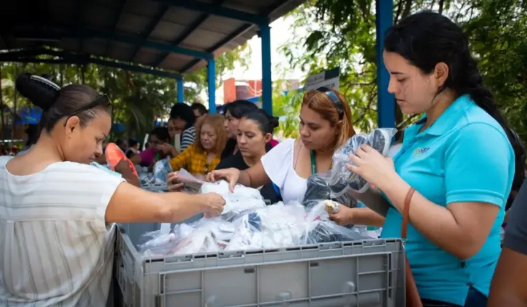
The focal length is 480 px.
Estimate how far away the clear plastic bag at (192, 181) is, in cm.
232.8
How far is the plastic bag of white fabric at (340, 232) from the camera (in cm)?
138.1
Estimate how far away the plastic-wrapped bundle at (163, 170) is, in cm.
414.1
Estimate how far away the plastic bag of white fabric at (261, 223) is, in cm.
137.9
